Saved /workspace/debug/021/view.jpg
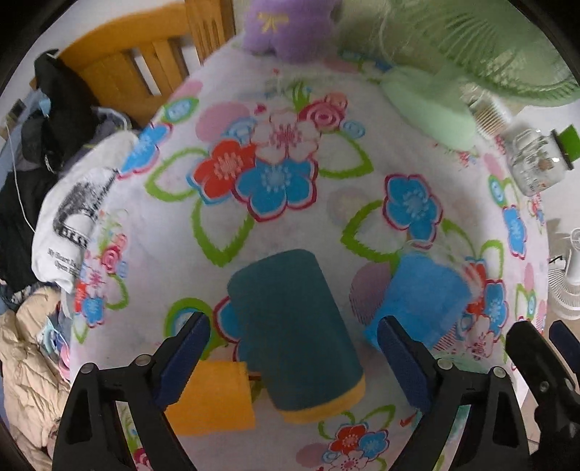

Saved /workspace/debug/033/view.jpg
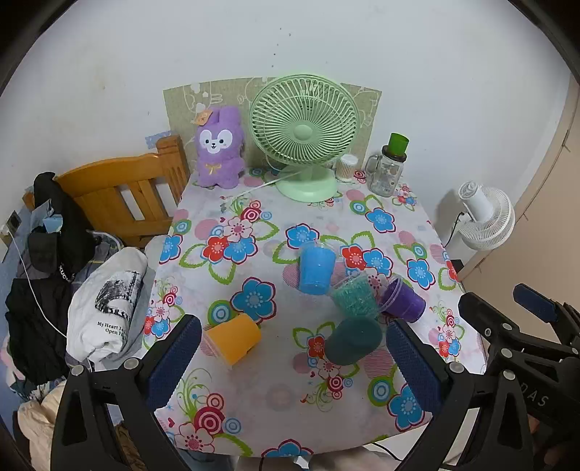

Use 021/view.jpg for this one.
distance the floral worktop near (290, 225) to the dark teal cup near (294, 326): 9.1 cm.
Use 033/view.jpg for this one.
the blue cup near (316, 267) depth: 38.3 cm.
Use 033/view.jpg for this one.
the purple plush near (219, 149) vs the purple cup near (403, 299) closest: The purple cup.
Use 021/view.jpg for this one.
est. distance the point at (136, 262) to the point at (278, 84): 26.1 cm.
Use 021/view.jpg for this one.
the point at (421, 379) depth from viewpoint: 6.3 cm.
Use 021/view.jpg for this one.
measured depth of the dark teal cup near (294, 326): 12.5 cm.
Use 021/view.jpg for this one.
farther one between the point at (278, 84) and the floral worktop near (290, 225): The point at (278, 84).
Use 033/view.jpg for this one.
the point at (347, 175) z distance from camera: 62.3 cm.
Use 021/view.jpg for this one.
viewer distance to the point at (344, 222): 19.1 cm.
